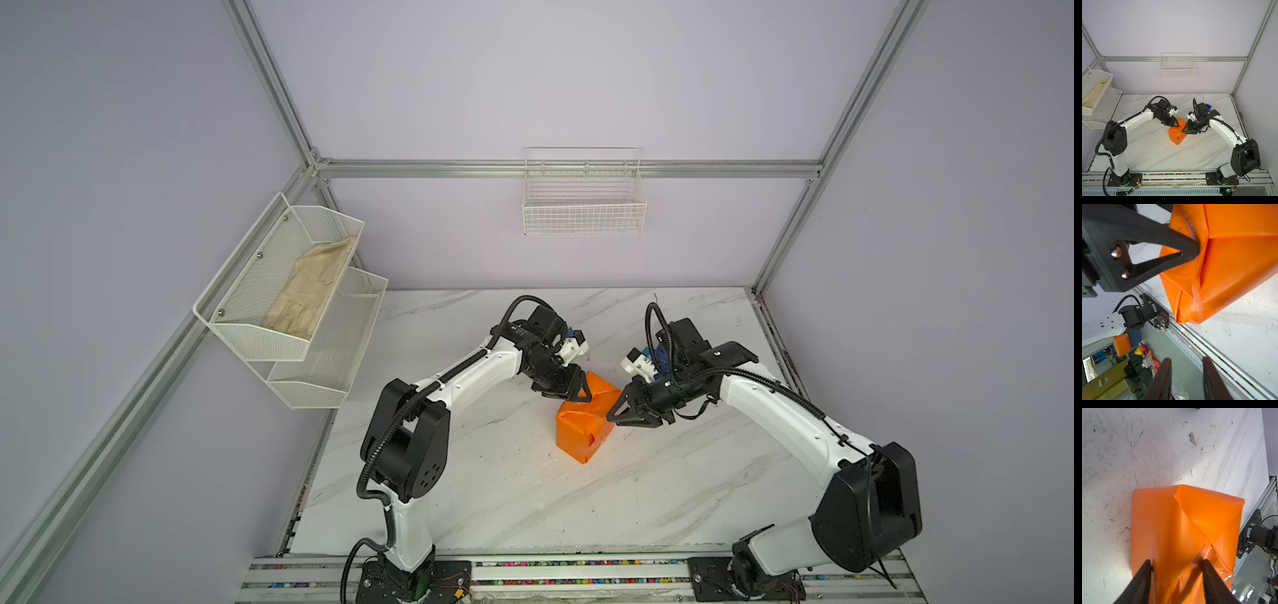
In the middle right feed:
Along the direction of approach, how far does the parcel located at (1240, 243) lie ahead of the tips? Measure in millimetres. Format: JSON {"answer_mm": 18}
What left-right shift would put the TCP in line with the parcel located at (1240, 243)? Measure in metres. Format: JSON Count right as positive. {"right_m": 0.034}
